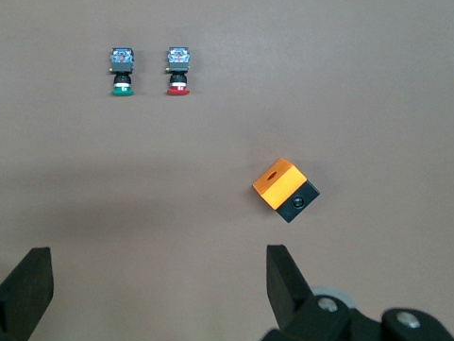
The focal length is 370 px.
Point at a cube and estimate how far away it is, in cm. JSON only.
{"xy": [282, 186], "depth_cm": 58.1}
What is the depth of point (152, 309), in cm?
67.4
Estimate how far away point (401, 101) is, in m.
0.65
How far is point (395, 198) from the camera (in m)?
0.66
